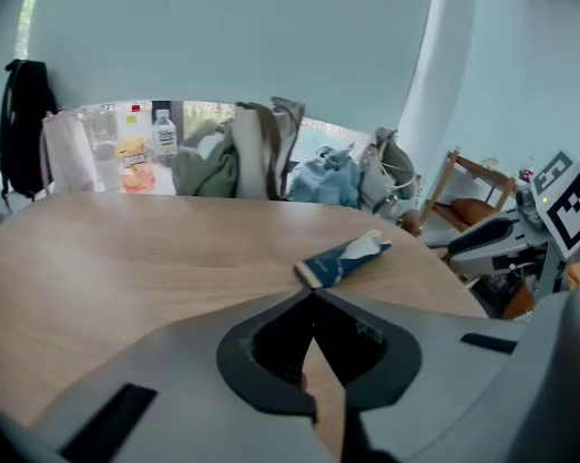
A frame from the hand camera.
Depth comparison between the spot at (193, 185) and the wrapper at (343, 259): which is farther?
A) the spot at (193, 185)
B) the wrapper at (343, 259)
A
What is the true 3D distance from the wrapper at (343, 259) to the spot at (374, 125)?
A) 123.0 centimetres
B) 253.5 centimetres
C) 59.6 centimetres
D) 522.8 centimetres
C
More than 70 centimetres between the camera and the spot at (274, 133)?
A) Yes
B) No
B
the depth at the spot at (454, 258)?
A) 21.4 centimetres
B) 15.1 centimetres
B
Compare the depth of the spot at (245, 225) and the spot at (226, 188); which is closer to the camera?
A) the spot at (226, 188)
B) the spot at (245, 225)
B
From this vantage point, how far off is the spot at (234, 196)?
A) 23.7 centimetres
B) 70.3 centimetres
C) 40.8 centimetres
D) 13.8 centimetres
C
